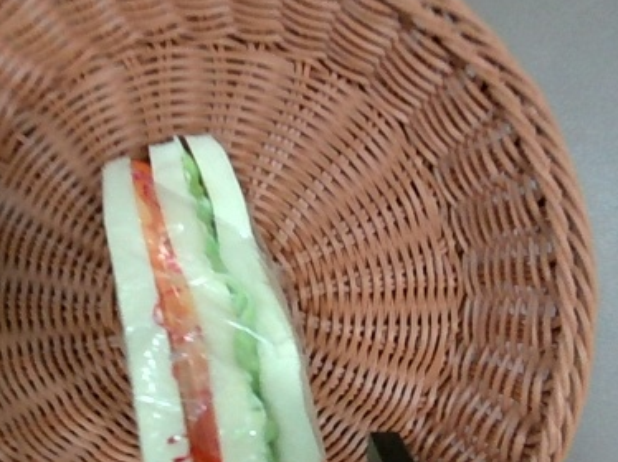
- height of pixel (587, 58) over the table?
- Around 0.0 cm.
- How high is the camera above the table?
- Around 28.1 cm.
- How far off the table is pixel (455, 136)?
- Around 3.1 cm.
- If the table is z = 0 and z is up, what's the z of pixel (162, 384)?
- Around 10.5 cm.
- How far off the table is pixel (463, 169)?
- Around 2.6 cm.
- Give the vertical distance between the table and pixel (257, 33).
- Around 1.7 cm.
